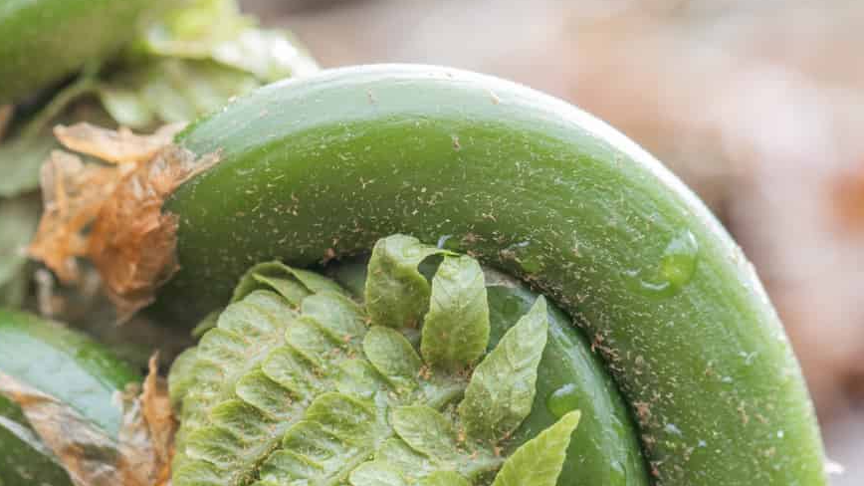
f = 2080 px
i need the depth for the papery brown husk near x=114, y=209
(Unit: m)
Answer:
Its depth is about 0.115 m.
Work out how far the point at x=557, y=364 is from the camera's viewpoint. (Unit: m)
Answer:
Looks like 0.104 m.
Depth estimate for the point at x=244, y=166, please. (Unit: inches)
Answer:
Around 4.3 in.
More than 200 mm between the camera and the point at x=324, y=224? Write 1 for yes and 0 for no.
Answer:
0
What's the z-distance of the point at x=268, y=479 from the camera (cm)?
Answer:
It's about 10.3 cm away.
